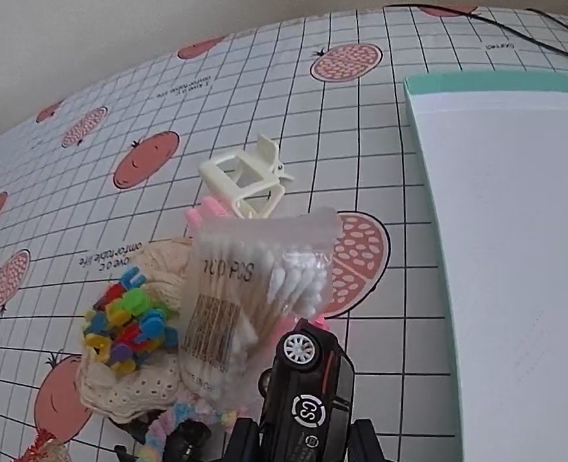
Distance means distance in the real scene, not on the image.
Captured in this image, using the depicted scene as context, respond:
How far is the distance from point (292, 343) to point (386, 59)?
0.30 metres

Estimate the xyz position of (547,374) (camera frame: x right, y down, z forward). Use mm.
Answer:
(124, 60, 148)

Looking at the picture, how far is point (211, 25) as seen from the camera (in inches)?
20.57

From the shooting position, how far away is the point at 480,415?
0.488 ft

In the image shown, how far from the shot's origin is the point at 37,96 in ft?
2.09

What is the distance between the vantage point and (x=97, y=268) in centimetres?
28.6

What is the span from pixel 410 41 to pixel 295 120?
0.493 feet

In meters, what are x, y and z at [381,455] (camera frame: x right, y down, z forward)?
(0.024, 0.055, 0.085)

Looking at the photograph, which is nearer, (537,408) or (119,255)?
(537,408)

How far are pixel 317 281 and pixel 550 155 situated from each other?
19.1 cm

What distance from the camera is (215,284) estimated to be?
16.5cm

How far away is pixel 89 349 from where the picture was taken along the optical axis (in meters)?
0.20

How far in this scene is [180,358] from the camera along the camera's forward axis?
16.8 cm

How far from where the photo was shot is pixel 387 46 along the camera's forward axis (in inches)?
13.51

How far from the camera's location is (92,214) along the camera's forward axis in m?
0.33

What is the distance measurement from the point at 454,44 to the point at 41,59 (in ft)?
2.10

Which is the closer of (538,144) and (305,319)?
(305,319)

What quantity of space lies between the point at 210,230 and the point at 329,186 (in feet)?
0.33

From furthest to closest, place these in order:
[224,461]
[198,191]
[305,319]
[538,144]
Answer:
1. [198,191]
2. [538,144]
3. [305,319]
4. [224,461]

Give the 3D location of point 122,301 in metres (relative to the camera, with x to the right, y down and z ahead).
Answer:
(-0.074, 0.029, 0.169)

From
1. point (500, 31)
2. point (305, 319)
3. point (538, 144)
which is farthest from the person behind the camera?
point (500, 31)

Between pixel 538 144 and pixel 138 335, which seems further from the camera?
pixel 538 144

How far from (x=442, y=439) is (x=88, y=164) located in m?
0.40
